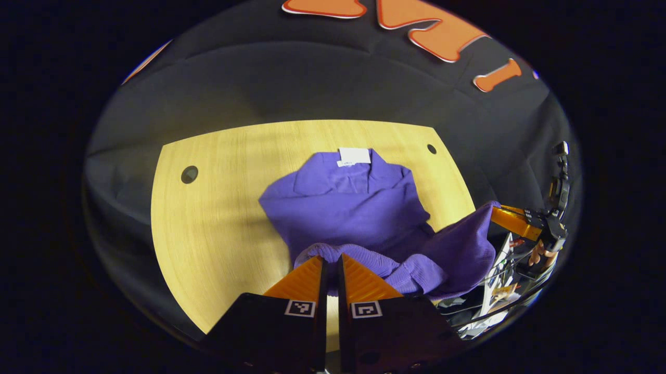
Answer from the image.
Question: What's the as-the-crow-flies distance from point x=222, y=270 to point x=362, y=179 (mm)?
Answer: about 470 mm

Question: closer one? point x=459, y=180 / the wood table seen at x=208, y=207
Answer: the wood table seen at x=208, y=207

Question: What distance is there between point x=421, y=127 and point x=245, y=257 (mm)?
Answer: about 915 mm

